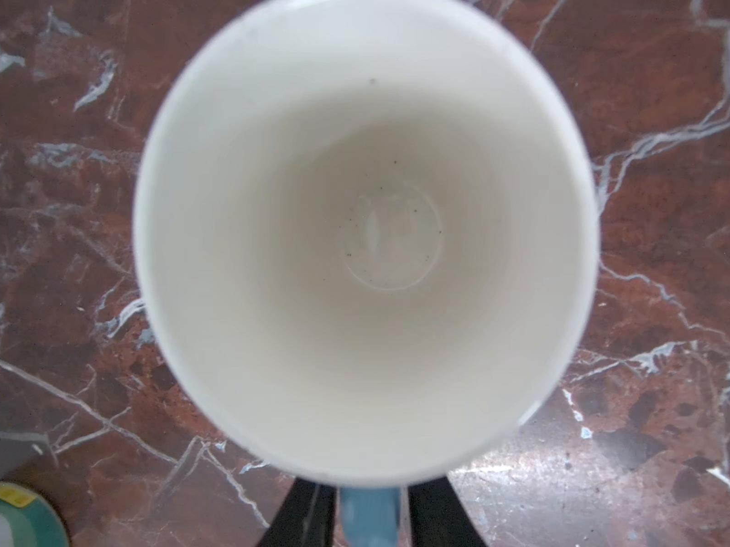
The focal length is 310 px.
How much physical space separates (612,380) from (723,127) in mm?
114

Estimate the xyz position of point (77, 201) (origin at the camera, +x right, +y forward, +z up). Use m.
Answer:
(-0.168, 0.184, 0.040)

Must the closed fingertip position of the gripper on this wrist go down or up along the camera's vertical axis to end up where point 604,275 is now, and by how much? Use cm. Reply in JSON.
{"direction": "up", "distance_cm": 5.0}

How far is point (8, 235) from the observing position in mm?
195

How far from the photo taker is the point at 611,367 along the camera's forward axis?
0.484ft

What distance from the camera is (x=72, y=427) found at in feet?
0.68

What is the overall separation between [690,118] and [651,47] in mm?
33

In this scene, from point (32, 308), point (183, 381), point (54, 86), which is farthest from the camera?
point (32, 308)

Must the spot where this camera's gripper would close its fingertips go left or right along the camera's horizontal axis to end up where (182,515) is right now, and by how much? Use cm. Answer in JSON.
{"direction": "left", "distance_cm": 12.0}

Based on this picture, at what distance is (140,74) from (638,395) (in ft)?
0.98

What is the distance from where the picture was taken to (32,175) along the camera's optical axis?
0.19m

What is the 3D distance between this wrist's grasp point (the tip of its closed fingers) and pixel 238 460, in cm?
13.6

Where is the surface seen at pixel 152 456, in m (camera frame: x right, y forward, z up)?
(-0.136, 0.201, -0.110)

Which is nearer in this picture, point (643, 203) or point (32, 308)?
point (643, 203)

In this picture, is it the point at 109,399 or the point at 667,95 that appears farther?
the point at 109,399

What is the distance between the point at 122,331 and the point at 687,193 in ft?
1.00

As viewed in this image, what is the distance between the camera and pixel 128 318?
18.9 cm

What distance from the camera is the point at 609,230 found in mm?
139

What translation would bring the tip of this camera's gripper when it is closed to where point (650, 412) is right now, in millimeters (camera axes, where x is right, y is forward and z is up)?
(139, 53, -13)

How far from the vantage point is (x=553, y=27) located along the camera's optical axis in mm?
132

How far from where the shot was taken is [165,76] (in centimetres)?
16.4

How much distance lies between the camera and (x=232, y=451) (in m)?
0.19

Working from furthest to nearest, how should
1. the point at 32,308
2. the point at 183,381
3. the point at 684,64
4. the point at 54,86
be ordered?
the point at 32,308, the point at 54,86, the point at 684,64, the point at 183,381

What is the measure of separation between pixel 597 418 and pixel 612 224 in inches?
3.58

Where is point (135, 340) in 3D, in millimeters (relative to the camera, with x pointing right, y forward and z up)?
(-139, 191, -38)

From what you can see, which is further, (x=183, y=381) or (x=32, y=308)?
(x=32, y=308)

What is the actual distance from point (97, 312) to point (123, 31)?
0.488 feet
